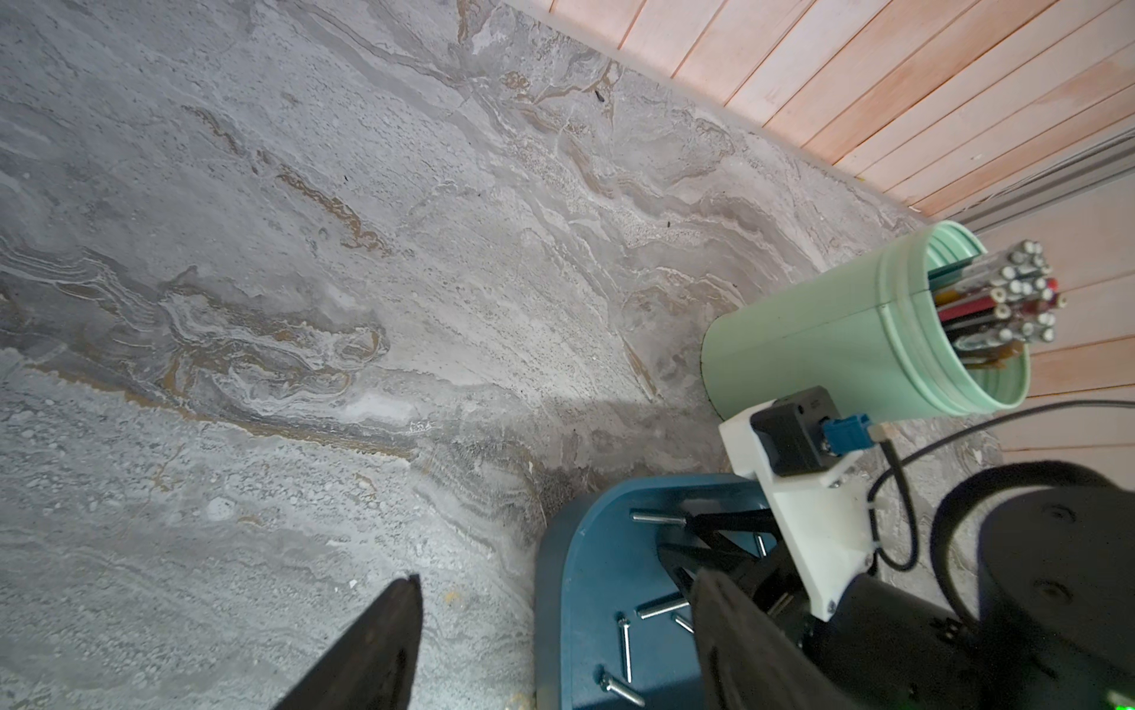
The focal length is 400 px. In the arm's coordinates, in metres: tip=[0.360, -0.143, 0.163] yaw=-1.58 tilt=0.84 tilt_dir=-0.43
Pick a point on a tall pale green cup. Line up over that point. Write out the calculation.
Tall pale green cup: pixel (849, 333)
Spot straight below the gripper: (448, 530)
Error right in the image: about 0.195 m
Error up in the image: about 0.099 m
Image right, in the arm's axes = (cos(yaw), sin(yaw)) = (cos(-1.58), sin(-1.58)) = (-0.009, -1.000)
Image up, in the arm's axes = (-sin(yaw), cos(yaw)) = (1.000, -0.009)
Move = error right * image right + error up * image up = 0.195 * (-0.009, -1.000) + 0.099 * (1.000, -0.009) = (0.097, -0.196) m
Target = tip + move = (0.360, -0.143) + (0.097, -0.196) = (0.457, -0.339) m
Length of the move = sqrt(0.097^2 + (-0.196)^2) = 0.219 m
Lined up already (within 0.02 m)? 0.219 >= 0.02, so no
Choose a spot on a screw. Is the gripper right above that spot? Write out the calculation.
Screw: pixel (609, 681)
Spot straight below the gripper: (448, 530)
Error right in the image: about 0.100 m
Error up in the image: about -0.083 m
Image right, in the arm's axes = (cos(yaw), sin(yaw)) = (cos(-1.58), sin(-1.58)) = (-0.009, -1.000)
Image up, in the arm's axes = (-sin(yaw), cos(yaw)) = (1.000, -0.009)
Move = error right * image right + error up * image up = 0.100 * (-0.009, -1.000) + (-0.083) * (1.000, -0.009) = (-0.084, -0.099) m
Target = tip + move = (0.360, -0.143) + (-0.084, -0.099) = (0.276, -0.242) m
Length of the move = sqrt((-0.084)^2 + (-0.099)^2) = 0.130 m
Lined up (within 0.02 m)? 0.130 >= 0.02, so no
